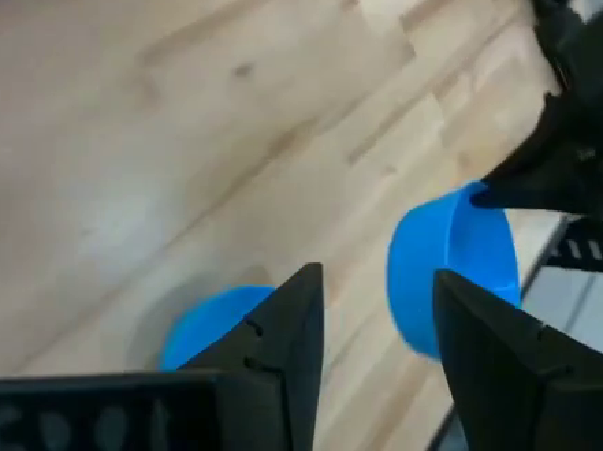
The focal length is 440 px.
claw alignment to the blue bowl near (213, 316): left: 0.111 metres; down: 0.139 metres
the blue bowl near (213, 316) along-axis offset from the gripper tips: 0.194 metres
